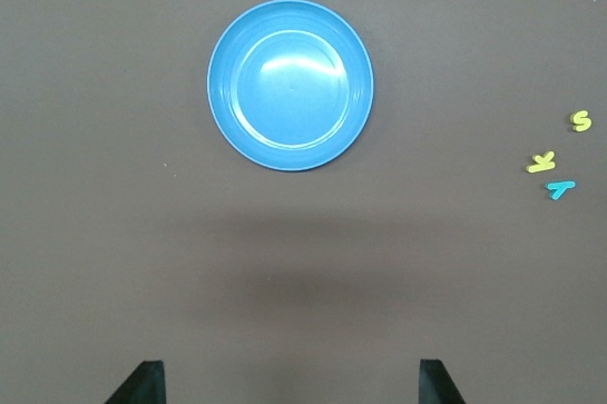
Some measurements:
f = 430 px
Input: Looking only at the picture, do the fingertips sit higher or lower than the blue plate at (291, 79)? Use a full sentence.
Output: The fingertips are lower in the picture.
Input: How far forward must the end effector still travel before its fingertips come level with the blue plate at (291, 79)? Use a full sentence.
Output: Ignoring sideways offset, the blue plate at (291, 79) is ahead of the fingertips along the gripper's pointing direction by 37.9 centimetres.
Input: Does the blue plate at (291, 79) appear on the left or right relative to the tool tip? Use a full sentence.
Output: In the photo, the blue plate at (291, 79) is found to the left of the gripper.
